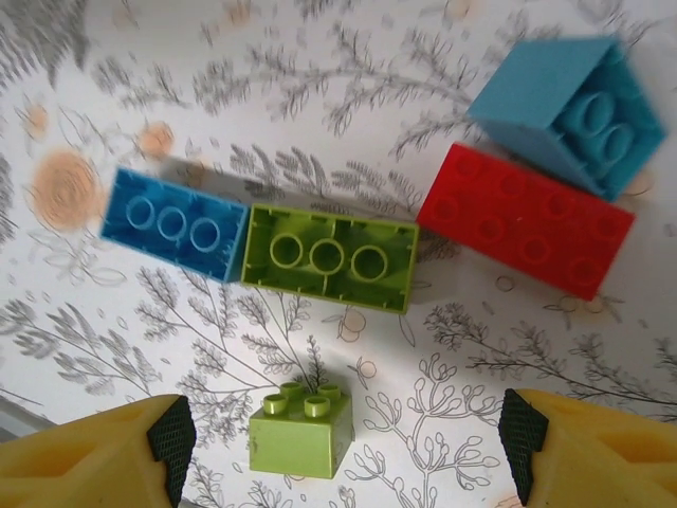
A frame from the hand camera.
<question>wrist cam says up or down from the tool axis for the small lime-green plastic brick?</question>
<answer>down</answer>
<question>does the gripper need to shift right to line up with the small lime-green plastic brick
Write 1 for yes and 0 for no.</question>
<answer>0</answer>
<question>How far ahead of your fingertips is the small lime-green plastic brick, counting only the way the gripper faces?</question>
<answer>0.033 m</answer>
